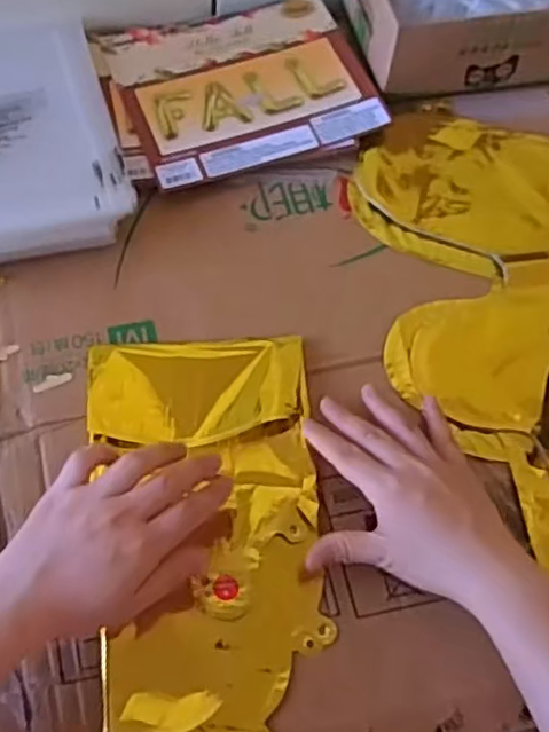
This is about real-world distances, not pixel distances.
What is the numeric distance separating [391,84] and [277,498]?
0.354 meters

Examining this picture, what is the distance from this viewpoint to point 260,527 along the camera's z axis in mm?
482

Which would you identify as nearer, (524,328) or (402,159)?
(524,328)

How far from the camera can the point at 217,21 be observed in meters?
0.680

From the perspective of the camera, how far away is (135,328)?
54.0cm

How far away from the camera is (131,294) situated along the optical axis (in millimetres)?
558

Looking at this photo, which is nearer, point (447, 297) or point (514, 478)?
point (514, 478)

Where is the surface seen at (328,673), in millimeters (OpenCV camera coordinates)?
(32, 184, 455)

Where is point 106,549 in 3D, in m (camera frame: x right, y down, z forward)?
(-0.091, 0.099, 0.400)

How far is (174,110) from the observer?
623mm

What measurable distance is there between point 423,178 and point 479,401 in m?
0.186

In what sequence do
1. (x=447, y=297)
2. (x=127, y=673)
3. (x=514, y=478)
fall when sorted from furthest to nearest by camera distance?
1. (x=447, y=297)
2. (x=514, y=478)
3. (x=127, y=673)

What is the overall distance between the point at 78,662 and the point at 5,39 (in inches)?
19.30

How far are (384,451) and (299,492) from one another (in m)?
0.063

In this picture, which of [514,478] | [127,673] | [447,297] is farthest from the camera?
[447,297]

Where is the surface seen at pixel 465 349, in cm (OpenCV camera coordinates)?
(13.0, -1.0, 55.0)

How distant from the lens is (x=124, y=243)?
57.4 centimetres

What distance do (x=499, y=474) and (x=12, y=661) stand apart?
1.055 feet

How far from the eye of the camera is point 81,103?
0.611m

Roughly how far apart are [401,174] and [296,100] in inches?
4.21

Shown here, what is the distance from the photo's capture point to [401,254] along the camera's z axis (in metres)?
0.582

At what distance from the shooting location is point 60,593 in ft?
1.265
